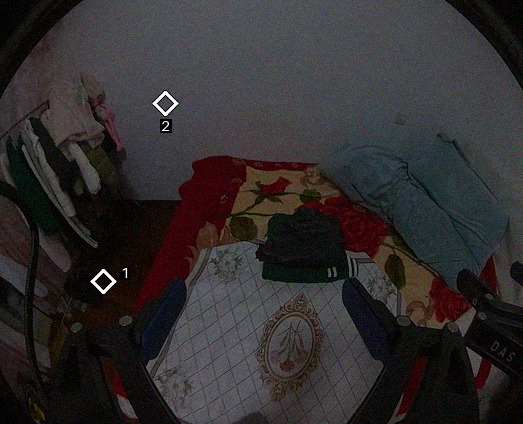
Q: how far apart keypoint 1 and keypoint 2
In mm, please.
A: 1376 millimetres.
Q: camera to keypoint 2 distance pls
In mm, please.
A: 1021 millimetres.
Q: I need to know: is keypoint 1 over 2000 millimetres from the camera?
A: Nope.
